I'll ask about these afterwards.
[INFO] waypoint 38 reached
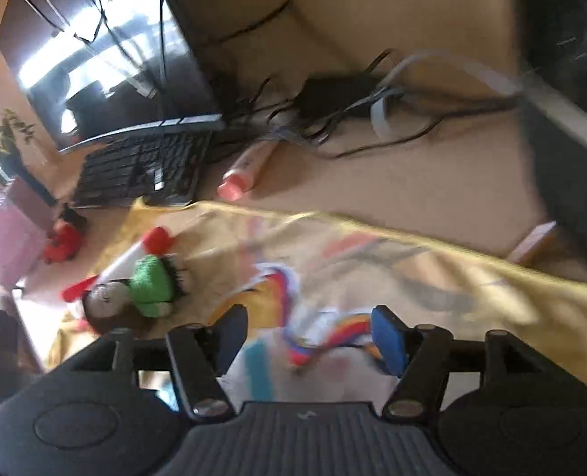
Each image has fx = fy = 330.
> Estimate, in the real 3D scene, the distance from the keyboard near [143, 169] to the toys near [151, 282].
0.244 meters.
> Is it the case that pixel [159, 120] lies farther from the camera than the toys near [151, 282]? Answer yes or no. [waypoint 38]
Yes.
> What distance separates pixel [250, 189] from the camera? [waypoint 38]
0.386 meters.
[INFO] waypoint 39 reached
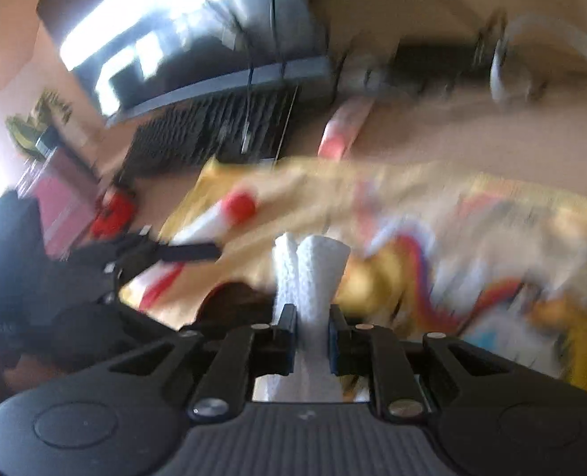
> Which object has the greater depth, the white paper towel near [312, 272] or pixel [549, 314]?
Pixel [549, 314].
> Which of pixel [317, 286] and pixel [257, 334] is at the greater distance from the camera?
Pixel [317, 286].
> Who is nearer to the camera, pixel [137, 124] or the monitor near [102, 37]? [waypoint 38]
The monitor near [102, 37].
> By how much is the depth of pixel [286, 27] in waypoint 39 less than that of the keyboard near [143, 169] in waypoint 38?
0.210 meters.
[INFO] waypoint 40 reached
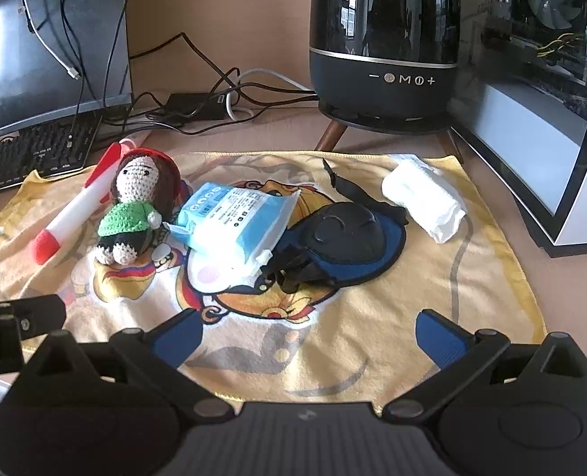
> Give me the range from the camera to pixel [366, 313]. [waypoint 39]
0.230 meters.
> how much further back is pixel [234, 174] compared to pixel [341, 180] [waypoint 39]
0.090 meters.
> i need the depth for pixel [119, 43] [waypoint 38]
0.308 meters.
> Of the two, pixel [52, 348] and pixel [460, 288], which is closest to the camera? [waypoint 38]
Pixel [460, 288].
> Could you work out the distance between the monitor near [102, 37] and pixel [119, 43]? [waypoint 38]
0.039 meters.
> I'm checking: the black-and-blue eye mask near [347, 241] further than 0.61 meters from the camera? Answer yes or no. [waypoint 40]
No.
